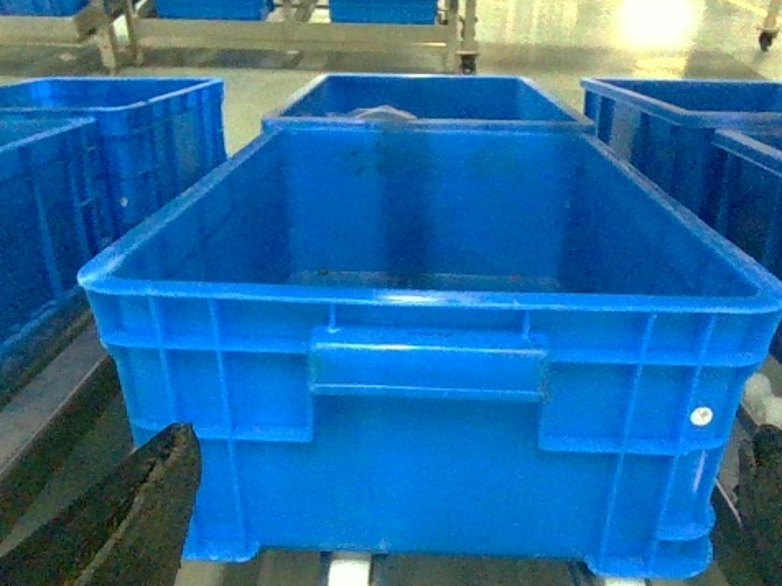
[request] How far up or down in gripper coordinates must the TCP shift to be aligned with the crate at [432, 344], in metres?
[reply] 0.085 down
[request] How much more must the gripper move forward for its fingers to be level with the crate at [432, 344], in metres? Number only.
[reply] 0.156
